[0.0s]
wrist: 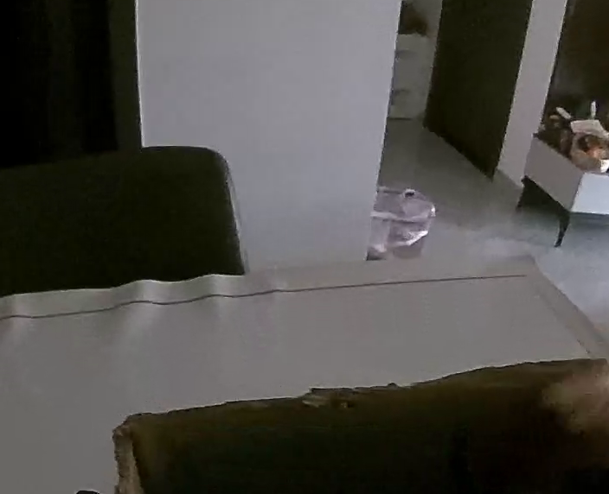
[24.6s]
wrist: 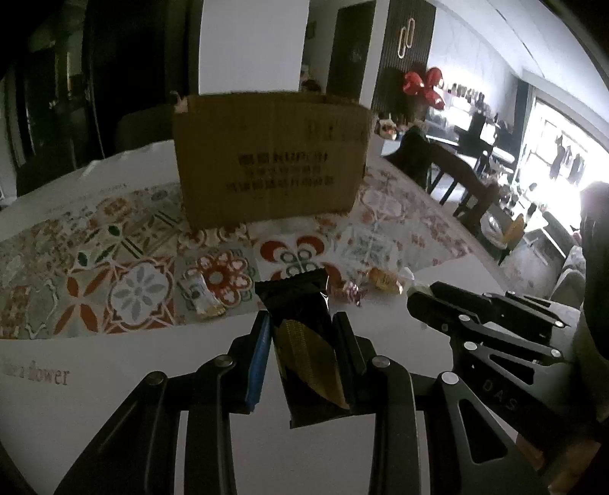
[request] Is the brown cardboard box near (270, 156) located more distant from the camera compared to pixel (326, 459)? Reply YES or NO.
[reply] YES
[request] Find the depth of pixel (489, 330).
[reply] Approximately 9 centimeters.
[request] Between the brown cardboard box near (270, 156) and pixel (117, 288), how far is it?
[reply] They're about 22 centimeters apart.
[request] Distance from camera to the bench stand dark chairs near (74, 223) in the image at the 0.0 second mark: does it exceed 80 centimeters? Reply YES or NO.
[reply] NO
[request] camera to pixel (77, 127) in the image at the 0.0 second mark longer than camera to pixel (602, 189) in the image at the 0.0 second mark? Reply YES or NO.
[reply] NO
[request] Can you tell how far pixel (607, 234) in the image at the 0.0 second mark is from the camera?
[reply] Somewhere near 237 centimeters.
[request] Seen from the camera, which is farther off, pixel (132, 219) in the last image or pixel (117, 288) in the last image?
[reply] Pixel (132, 219) in the last image, by depth.
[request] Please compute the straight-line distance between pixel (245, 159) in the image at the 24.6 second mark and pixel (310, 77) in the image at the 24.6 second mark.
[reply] My estimate is 388 centimeters.
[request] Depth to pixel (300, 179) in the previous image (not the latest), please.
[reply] Estimated at 136 centimeters.
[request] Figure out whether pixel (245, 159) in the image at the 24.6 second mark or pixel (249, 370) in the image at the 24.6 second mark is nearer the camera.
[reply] Going with pixel (249, 370) in the image at the 24.6 second mark.
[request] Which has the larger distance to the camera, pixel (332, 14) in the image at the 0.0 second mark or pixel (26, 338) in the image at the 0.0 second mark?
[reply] Pixel (332, 14) in the image at the 0.0 second mark sits farther back.
